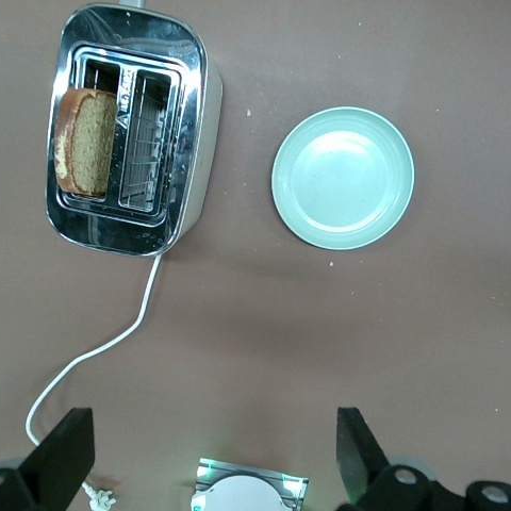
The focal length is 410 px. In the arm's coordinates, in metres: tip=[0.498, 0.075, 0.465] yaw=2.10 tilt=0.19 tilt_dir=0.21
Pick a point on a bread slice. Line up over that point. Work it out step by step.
Bread slice: pixel (86, 112)
Going straight down, the gripper lands at: (254, 218)
Offset right in the image ≈ -0.153 m
Offset up in the image ≈ 0.139 m
Image right, in the arm's axes = (cos(yaw), sin(yaw)) = (cos(2.10), sin(2.10)) = (-0.505, 0.863)
Image up, in the arm's axes = (-sin(yaw), cos(yaw)) = (-0.863, -0.505)
Move = offset right × image right + offset up × image up = -0.153 × (-0.505, 0.863) + 0.139 × (-0.863, -0.505) = (-0.043, -0.202) m
Target = tip + move = (0.498, 0.075) + (-0.043, -0.202) = (0.455, -0.127) m
Distance to move = √((-0.043)² + (-0.202)²) = 0.207 m
Lined up before the move (within 0.02 m)? 0.207 ≥ 0.02, so no
